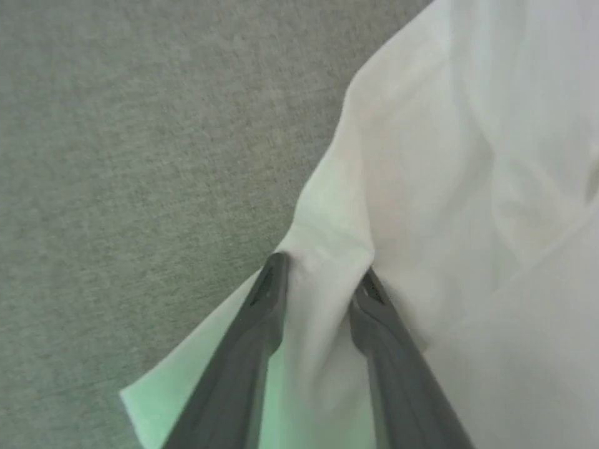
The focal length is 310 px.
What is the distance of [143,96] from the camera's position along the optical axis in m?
0.104

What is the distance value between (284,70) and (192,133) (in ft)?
0.123

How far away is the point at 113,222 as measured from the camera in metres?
0.103

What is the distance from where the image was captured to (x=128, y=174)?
0.339ft

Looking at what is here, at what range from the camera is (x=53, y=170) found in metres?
0.104

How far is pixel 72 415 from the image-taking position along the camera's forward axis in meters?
0.103

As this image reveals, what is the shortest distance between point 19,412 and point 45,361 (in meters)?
0.020

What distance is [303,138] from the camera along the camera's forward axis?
4.06 inches

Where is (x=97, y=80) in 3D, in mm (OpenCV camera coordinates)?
(-67, -48, 105)

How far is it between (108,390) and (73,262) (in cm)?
4.2

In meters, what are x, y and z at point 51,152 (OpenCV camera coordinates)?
(-0.080, -0.023, 0.104)

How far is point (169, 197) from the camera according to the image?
103 mm

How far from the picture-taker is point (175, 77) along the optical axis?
10.5cm

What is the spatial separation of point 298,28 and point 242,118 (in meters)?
0.038

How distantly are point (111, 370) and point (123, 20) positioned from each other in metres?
0.116

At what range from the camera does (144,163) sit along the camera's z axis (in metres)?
0.103

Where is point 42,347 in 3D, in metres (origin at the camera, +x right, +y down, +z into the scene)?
(-0.082, 0.039, 0.103)

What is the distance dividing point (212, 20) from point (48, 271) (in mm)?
98
